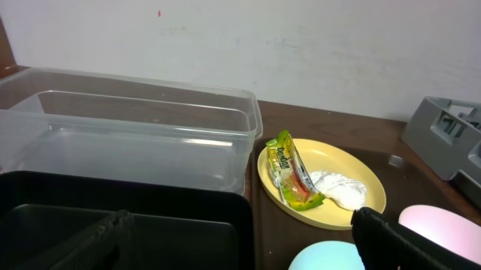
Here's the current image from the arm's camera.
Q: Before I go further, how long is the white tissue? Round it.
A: 8 cm
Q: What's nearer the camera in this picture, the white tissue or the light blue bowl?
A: the light blue bowl
